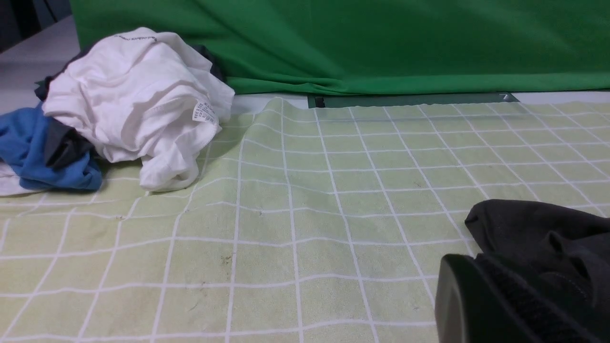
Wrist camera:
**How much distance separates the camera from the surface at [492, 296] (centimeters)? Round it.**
9 centimeters

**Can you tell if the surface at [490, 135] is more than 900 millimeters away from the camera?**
Nope

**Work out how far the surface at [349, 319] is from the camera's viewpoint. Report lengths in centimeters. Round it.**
30 centimeters

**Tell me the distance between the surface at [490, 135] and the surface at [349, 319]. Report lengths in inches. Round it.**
13 inches

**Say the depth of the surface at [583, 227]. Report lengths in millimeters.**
352 millimeters

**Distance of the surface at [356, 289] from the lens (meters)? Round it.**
0.32 meters

